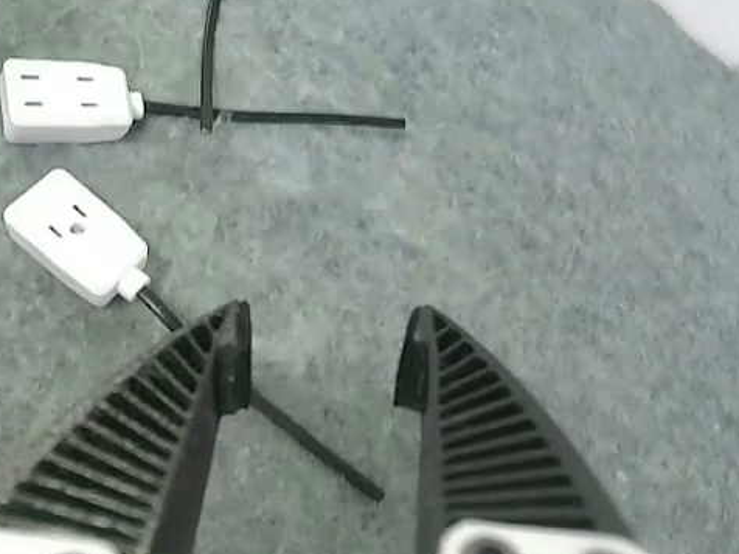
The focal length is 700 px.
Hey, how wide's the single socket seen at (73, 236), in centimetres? Roughly 3.2 cm.
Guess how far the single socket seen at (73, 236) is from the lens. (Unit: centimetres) Roughly 26.0 cm.
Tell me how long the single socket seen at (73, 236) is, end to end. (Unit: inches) Roughly 2.2 in.
